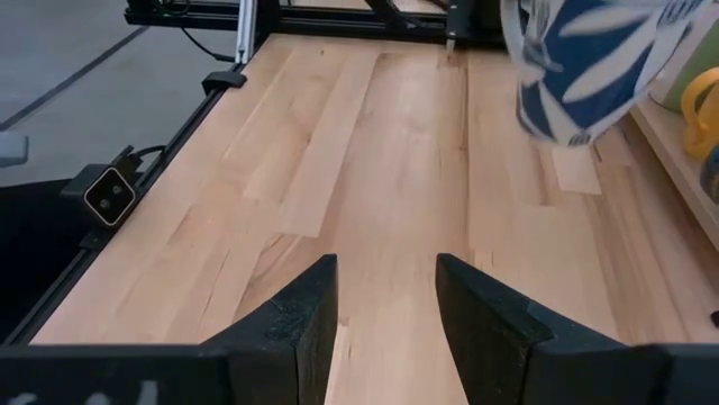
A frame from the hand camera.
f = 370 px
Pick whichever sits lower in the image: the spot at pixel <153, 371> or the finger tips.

The spot at pixel <153, 371>

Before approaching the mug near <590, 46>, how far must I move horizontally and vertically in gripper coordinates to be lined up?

12.1 cm right and 6.7 cm up

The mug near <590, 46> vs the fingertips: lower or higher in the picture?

Higher

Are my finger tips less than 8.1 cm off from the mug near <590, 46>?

No

